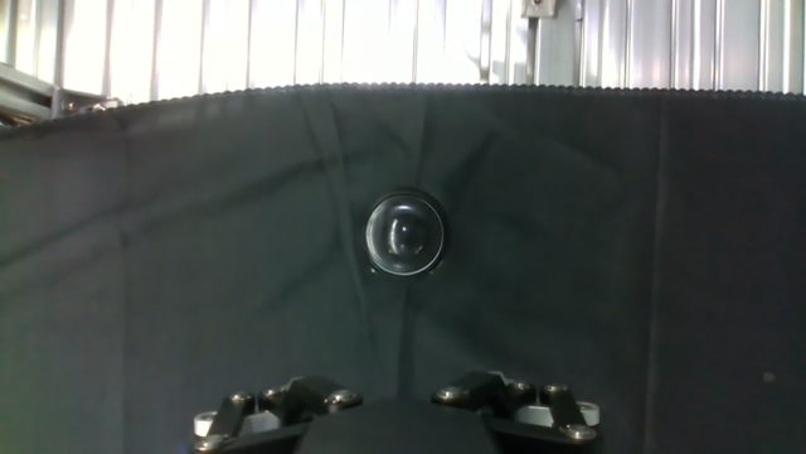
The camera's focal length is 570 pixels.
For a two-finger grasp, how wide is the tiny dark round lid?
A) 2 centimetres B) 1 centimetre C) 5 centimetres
C
